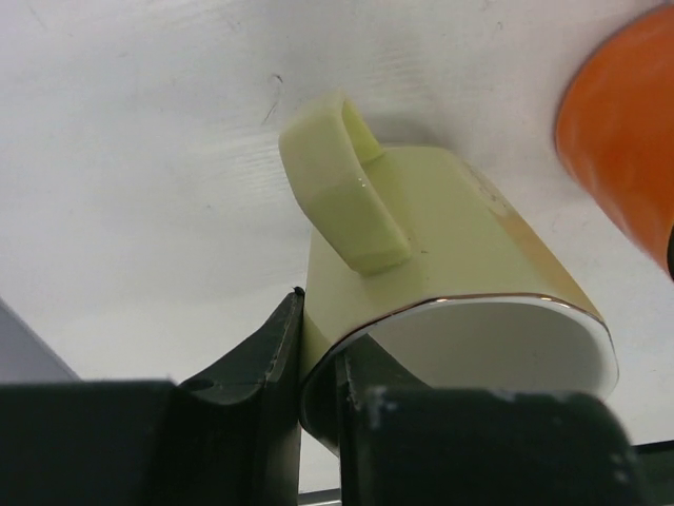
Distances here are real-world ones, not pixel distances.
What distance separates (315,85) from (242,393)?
146mm

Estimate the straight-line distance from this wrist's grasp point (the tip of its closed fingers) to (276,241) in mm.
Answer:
86

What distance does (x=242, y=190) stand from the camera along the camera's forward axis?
20.6 centimetres

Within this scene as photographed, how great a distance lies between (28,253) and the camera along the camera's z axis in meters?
0.222

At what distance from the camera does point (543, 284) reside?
9.4cm

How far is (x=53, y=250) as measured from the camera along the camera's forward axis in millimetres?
222

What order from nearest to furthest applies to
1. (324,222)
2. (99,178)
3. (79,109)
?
1. (324,222)
2. (79,109)
3. (99,178)

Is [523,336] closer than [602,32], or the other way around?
[523,336]

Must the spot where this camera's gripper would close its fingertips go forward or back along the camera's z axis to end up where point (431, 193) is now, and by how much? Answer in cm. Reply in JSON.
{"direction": "back", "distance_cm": 2.7}

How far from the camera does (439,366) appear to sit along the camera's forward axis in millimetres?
146

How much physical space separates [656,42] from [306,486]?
1.421ft

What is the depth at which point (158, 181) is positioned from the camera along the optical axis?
0.200 meters

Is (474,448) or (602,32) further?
(602,32)

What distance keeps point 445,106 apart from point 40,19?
0.545 feet

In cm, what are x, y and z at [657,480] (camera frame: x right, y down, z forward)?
(34.4, 23.7, 43.7)

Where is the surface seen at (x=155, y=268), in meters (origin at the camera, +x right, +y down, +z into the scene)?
(-0.101, 0.006, 0.233)

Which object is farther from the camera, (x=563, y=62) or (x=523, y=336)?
(x=563, y=62)

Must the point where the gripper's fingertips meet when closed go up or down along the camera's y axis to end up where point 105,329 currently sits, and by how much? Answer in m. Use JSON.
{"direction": "down", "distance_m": 0.028}

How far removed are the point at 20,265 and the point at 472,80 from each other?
252mm

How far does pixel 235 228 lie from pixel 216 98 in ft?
0.221

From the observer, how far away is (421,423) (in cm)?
3.2

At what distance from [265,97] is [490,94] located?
0.324 ft

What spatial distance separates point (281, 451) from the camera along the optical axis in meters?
0.087

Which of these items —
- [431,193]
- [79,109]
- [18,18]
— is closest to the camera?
[431,193]

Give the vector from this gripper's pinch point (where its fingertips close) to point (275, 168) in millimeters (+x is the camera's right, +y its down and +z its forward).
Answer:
(-24, -60, 50)

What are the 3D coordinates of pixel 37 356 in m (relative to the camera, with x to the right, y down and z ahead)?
(-0.200, 0.067, 0.275)

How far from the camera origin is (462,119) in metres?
0.189
